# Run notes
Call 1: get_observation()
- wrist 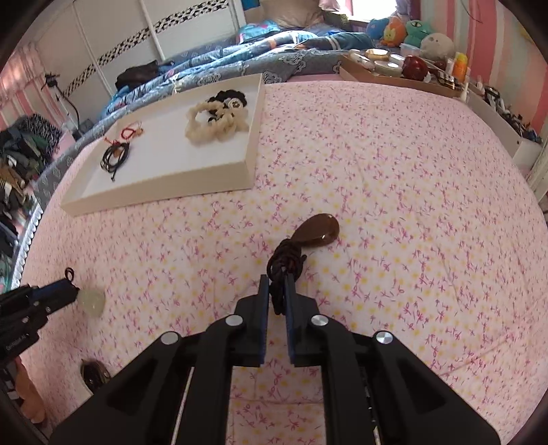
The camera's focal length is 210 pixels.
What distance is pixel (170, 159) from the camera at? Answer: 241 millimeters.
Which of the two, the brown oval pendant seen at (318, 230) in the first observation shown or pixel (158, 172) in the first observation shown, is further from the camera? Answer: Pixel (158, 172) in the first observation shown.
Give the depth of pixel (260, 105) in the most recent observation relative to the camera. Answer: 258 millimeters.
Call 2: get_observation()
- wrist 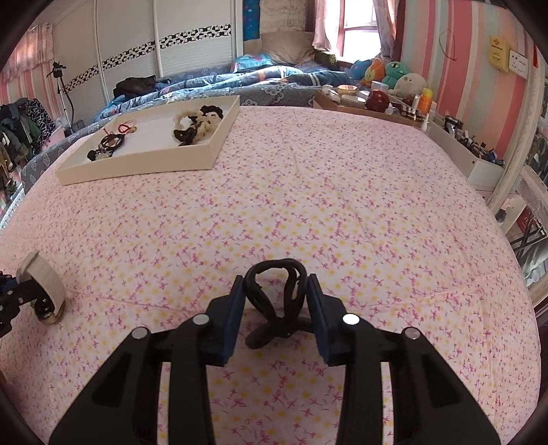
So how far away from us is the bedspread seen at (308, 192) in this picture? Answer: 214 millimeters.
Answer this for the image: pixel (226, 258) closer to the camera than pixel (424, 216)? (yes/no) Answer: Yes.
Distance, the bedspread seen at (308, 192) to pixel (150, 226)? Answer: 164 millimeters.
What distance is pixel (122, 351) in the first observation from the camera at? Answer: 121 millimeters.
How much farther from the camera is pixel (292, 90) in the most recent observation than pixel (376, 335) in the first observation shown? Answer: 594 millimeters.
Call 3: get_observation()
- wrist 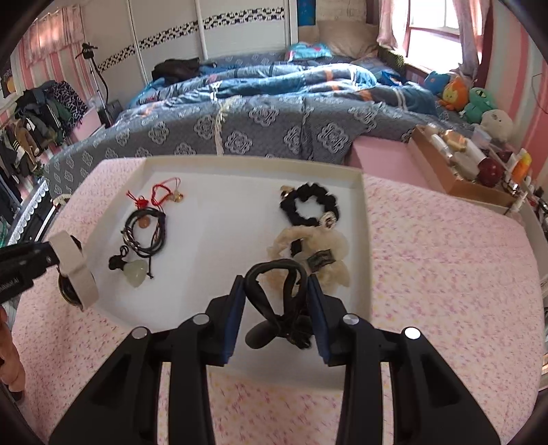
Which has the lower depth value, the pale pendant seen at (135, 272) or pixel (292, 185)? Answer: The pale pendant seen at (135, 272).
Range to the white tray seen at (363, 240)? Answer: 196 millimeters.
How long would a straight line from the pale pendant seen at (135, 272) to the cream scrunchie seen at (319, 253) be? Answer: 205 millimeters.
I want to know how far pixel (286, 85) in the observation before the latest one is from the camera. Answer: 682 millimeters.
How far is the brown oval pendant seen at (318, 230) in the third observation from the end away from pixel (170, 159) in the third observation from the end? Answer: 210 millimeters.
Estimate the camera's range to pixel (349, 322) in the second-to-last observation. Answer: 71 millimeters.
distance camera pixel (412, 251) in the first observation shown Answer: 137 millimeters.
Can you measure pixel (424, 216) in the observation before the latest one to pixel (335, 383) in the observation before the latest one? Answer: 196 millimeters.
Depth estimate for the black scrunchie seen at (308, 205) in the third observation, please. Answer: 250 millimeters.
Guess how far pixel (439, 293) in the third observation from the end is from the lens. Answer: 115 millimeters.
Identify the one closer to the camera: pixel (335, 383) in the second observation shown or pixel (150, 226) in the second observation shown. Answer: Pixel (335, 383) in the second observation shown.
